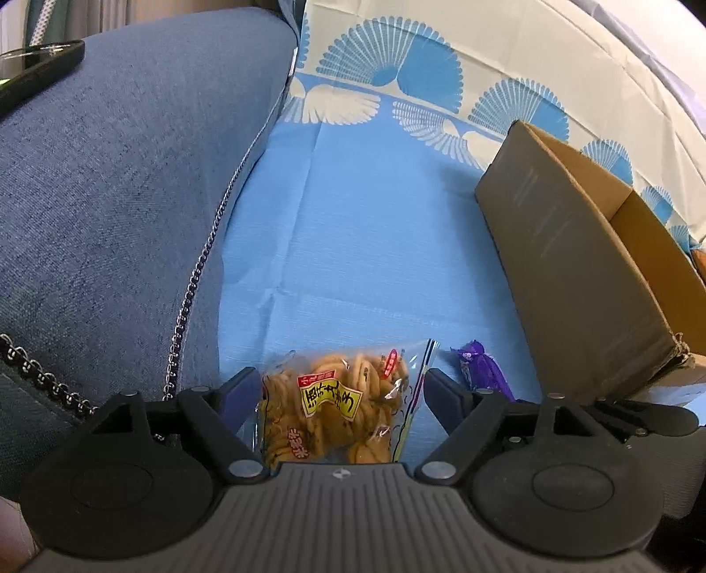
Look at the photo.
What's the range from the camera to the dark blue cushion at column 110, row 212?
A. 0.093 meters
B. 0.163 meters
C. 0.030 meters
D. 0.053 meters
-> A
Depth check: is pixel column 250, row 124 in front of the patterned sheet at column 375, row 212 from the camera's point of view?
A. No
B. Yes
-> B
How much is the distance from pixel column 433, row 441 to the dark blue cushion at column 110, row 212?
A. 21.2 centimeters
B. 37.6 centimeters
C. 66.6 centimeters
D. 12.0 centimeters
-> A
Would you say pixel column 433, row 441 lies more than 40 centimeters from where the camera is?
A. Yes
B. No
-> B
